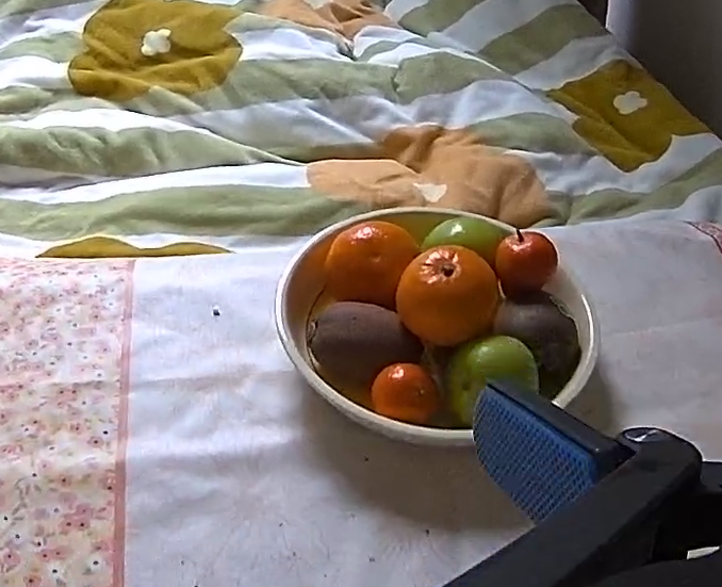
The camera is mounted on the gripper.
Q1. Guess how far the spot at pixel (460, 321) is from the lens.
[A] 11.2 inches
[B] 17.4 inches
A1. B

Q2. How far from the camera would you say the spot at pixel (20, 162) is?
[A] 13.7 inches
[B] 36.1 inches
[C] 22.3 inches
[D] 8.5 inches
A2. B

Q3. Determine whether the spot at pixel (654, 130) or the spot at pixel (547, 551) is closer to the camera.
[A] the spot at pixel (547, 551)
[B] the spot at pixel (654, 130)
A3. A

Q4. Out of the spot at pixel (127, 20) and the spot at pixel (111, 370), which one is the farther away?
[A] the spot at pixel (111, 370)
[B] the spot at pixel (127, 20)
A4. B

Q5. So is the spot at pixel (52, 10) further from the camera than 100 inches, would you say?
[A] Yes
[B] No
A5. B

